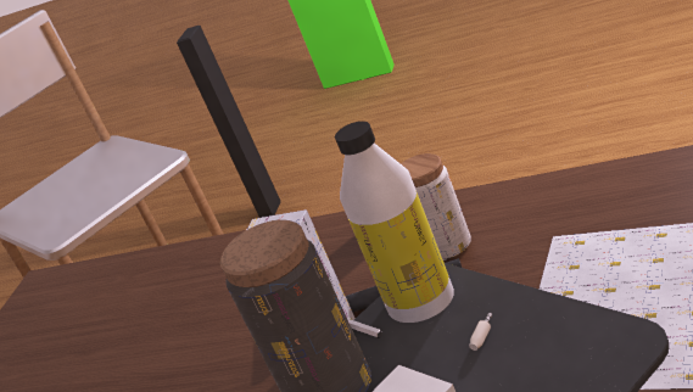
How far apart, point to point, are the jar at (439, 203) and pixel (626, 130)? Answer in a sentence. A straight line from the jar at (439, 203) to pixel (626, 130) would be 1.54 m long.
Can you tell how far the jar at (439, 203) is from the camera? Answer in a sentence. Looking through the camera, the jar at (439, 203) is about 1.40 m away.
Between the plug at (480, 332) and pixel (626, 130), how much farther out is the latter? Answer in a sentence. Depth-wise, pixel (626, 130) exceeds the plug at (480, 332) by 1.98 m.
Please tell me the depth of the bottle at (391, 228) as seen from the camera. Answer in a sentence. In camera coordinates, the bottle at (391, 228) has a depth of 0.83 m.
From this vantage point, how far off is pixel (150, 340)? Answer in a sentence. Pixel (150, 340) appears at a camera distance of 1.55 m.
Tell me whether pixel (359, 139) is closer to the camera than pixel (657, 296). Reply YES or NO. YES
